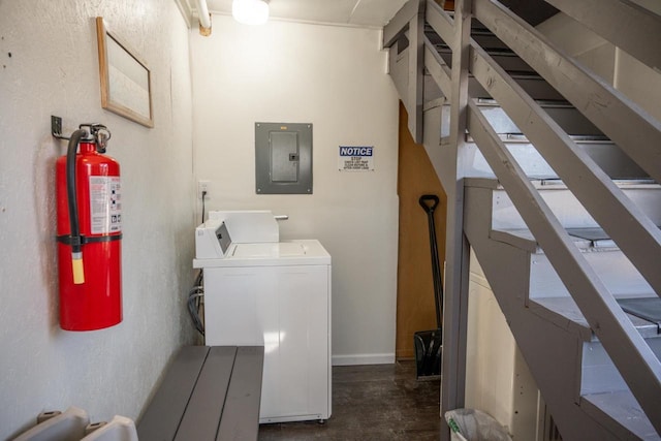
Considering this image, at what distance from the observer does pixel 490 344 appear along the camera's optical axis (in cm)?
168

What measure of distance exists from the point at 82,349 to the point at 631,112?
1.47 m

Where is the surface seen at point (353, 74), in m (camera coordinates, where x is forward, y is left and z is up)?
(2.78, -0.17, 1.09)

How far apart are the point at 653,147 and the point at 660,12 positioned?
1.59 meters

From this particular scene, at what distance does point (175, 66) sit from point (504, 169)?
184cm

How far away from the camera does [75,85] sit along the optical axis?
100 centimetres

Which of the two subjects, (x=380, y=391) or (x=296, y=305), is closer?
(x=296, y=305)

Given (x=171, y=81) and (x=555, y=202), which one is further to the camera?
(x=171, y=81)

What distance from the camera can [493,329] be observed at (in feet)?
5.46

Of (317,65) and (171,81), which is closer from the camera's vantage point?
(171,81)

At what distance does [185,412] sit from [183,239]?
1.06m

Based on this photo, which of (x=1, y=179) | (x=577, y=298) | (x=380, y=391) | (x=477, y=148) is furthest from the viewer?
(x=380, y=391)

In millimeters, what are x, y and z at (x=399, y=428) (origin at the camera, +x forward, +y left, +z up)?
(2166, -399, -1207)

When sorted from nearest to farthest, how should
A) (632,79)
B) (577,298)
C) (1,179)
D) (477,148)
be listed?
(1,179) → (577,298) → (477,148) → (632,79)

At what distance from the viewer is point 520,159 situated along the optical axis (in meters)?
1.66

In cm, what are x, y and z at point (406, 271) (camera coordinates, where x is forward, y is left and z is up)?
(297, -60, -40)

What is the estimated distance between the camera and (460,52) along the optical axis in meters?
1.54

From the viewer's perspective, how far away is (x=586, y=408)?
3.10 feet

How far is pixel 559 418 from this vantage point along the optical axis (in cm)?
104

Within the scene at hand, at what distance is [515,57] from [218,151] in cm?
211

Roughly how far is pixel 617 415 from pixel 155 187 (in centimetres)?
177

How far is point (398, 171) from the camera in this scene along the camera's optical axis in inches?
114

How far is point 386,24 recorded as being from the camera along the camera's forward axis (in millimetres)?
2689
